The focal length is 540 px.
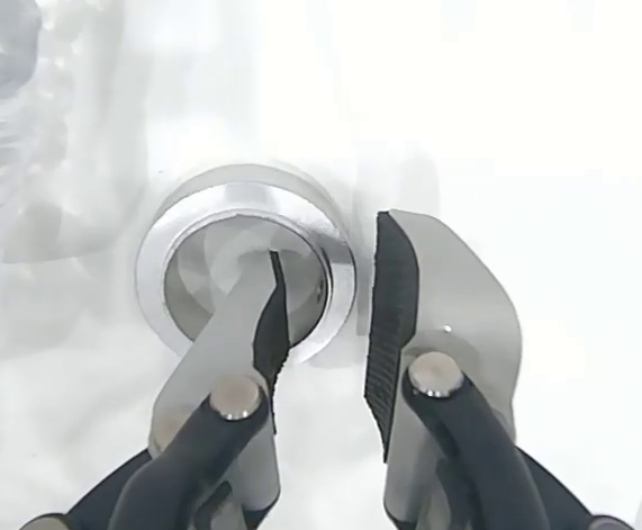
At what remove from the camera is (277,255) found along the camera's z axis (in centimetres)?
12.1

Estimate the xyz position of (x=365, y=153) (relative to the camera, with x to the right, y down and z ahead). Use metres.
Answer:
(0.010, -0.025, 0.131)

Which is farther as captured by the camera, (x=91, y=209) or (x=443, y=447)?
(x=91, y=209)

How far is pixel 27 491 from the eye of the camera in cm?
17.2

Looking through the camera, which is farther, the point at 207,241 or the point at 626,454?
the point at 626,454

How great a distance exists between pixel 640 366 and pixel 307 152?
0.121 metres

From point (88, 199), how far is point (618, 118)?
134 millimetres

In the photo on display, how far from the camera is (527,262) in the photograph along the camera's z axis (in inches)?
5.78

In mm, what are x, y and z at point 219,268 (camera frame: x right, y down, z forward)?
(-24, 2, 127)

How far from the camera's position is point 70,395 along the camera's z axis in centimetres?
15.8

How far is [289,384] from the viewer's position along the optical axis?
5.39 inches

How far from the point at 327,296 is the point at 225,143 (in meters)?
0.044

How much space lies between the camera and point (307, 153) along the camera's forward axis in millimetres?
130

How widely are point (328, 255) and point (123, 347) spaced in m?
0.069

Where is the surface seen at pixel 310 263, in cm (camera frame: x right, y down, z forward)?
(-0.3, 0.1, 12.3)

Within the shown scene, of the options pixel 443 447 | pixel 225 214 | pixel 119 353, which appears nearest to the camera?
pixel 443 447

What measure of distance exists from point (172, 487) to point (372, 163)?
0.274 ft

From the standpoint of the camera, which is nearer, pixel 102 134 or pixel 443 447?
pixel 443 447

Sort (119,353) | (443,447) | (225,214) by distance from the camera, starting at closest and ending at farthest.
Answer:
(443,447), (225,214), (119,353)

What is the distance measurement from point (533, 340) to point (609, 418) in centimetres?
4.2

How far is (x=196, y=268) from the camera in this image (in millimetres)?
127

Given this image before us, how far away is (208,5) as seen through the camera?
0.385 feet

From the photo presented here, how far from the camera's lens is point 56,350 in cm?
15.2
